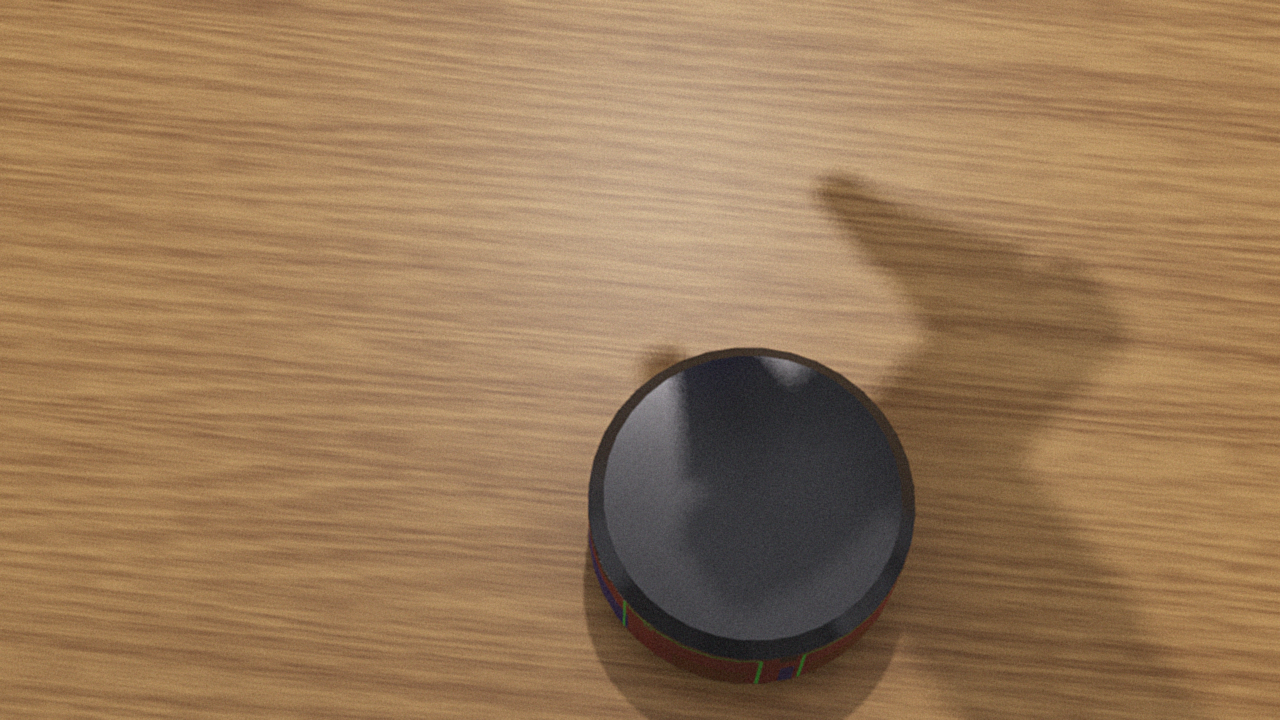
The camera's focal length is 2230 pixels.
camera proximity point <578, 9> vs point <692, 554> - Point <692, 554>
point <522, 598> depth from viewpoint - 601 millimeters
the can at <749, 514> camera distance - 574 millimeters
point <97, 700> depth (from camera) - 589 millimeters
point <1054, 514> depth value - 611 millimeters
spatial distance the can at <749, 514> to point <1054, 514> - 93 millimeters
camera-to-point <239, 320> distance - 629 millimeters
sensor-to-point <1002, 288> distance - 636 millimeters
